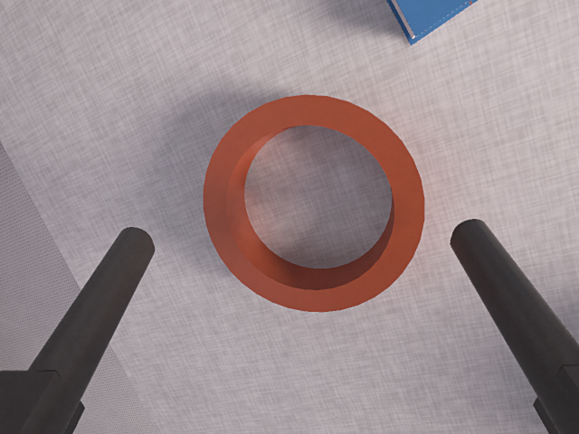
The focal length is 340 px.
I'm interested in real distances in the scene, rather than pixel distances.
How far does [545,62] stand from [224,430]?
276mm

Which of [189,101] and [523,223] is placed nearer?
[523,223]

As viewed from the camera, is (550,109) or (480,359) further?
(480,359)

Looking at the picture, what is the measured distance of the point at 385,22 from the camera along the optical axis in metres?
0.142

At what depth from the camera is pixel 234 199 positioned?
0.167 m

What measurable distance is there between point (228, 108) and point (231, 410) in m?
0.195

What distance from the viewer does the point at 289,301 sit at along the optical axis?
16.5cm

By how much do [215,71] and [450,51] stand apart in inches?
4.19

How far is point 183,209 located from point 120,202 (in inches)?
1.62

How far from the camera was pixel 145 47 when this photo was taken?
17.0 centimetres

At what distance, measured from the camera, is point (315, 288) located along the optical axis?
0.161 m

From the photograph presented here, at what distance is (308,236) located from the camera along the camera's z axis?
178mm

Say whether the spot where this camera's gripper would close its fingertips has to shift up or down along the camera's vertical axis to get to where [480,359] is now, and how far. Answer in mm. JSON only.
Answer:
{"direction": "down", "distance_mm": 67}

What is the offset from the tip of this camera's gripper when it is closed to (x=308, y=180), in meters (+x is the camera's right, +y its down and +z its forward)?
(0.006, -0.026, 0.048)

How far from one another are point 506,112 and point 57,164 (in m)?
0.240

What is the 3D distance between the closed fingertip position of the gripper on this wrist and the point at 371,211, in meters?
0.059

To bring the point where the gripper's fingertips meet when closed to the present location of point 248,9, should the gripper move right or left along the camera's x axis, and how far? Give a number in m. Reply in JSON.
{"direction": "left", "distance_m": 0.023}

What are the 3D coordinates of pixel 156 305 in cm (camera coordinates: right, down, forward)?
(-8.5, 5.7, 21.6)

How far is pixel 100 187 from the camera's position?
0.201m

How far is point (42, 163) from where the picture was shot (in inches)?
8.09

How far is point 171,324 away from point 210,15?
17.9 cm

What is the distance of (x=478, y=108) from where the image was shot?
14.4 cm

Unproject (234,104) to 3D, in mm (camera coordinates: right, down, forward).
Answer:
(-27, -56, 167)

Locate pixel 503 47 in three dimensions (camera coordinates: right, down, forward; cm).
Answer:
(8.6, -6.8, 13.5)
